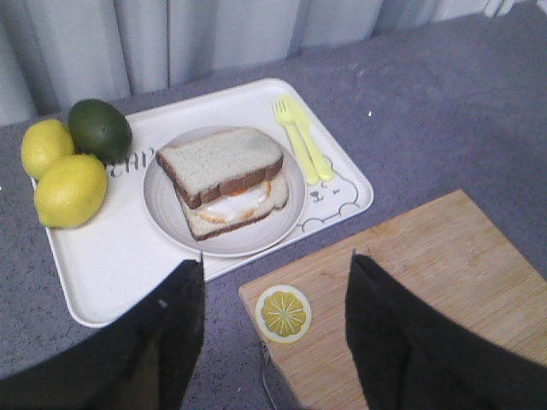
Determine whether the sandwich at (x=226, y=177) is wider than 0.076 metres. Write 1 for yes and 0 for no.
1
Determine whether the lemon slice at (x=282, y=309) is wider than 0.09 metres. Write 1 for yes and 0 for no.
0
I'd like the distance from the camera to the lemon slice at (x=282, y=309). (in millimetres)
424 millimetres
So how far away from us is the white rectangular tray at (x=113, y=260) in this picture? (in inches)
17.8 inches
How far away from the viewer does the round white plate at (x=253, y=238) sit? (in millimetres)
490 millimetres
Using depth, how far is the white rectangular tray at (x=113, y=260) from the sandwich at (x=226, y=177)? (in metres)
0.151 metres
